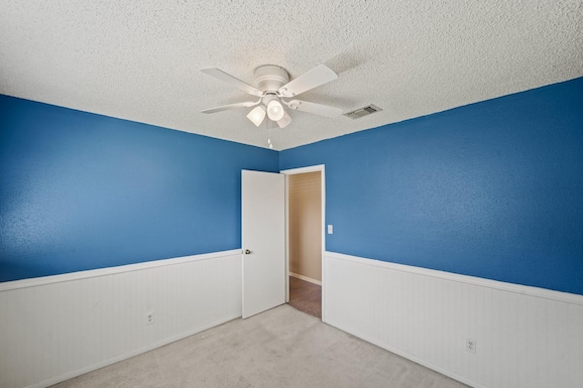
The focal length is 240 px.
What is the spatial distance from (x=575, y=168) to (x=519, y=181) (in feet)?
0.93

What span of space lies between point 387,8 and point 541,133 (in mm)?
1650

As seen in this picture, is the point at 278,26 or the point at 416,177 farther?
the point at 416,177

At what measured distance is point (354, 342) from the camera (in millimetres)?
2609

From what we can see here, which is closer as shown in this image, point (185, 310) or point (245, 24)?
point (245, 24)

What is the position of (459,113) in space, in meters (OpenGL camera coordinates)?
(1.50, 0.72, -2.21)

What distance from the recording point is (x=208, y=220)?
298 cm

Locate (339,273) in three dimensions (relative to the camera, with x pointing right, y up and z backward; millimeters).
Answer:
(588, -999, -2961)

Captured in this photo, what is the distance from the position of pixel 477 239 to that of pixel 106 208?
3.39 meters

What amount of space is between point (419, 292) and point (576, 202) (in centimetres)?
132

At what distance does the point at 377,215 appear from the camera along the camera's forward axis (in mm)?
2697

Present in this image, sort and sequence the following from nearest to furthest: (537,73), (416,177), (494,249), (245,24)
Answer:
1. (245,24)
2. (537,73)
3. (494,249)
4. (416,177)

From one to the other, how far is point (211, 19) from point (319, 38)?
0.55m

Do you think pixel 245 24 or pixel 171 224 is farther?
pixel 171 224

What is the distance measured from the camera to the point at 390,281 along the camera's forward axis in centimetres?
252

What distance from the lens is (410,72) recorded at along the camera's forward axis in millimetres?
1641

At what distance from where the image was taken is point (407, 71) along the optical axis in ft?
5.34

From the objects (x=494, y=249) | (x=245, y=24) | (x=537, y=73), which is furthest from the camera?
(x=494, y=249)

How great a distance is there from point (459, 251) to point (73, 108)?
3.69 m

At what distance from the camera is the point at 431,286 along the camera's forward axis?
226cm

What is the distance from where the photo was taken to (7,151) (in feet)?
5.99

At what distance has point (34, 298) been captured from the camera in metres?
1.86

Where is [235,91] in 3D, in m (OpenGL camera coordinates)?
(-0.44, 0.80, -1.87)
